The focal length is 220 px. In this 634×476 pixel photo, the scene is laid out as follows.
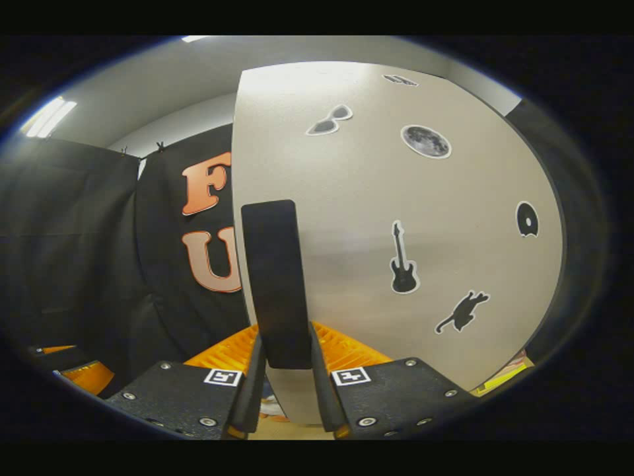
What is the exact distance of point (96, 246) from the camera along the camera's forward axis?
61.3 cm

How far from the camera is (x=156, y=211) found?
2.529 feet

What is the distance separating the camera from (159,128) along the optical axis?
107.2cm

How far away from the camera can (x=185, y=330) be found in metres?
0.698

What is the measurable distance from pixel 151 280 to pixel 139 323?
22.8cm

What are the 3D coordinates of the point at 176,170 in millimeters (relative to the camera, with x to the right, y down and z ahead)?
(-674, -405, 870)

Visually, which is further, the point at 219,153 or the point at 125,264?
the point at 219,153

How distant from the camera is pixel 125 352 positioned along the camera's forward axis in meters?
0.538

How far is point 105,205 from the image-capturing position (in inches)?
26.77

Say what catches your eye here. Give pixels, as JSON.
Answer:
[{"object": "door", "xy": [423, 218]}]

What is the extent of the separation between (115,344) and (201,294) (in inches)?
22.03

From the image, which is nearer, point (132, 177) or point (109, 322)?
point (109, 322)

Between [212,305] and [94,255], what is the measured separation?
674 millimetres

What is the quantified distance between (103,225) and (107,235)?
2.84 inches

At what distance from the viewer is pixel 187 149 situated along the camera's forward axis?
35.82 inches

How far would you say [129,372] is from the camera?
51.6 centimetres

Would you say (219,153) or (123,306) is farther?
(219,153)

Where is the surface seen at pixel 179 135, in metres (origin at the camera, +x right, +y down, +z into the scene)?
(-0.847, -0.805, 1.078)
